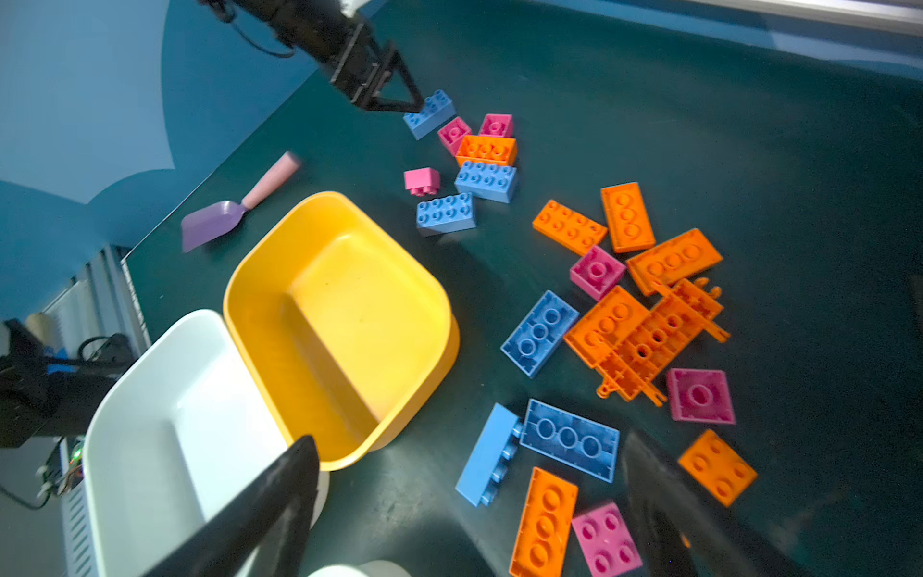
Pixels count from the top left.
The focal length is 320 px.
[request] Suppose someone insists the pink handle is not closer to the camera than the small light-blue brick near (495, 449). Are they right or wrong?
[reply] right
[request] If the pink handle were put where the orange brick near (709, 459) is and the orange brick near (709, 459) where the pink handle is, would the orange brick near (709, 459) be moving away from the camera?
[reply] yes
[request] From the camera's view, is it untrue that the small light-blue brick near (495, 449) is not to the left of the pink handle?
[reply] no
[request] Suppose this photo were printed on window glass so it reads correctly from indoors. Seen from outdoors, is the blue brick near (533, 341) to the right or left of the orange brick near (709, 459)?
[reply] right
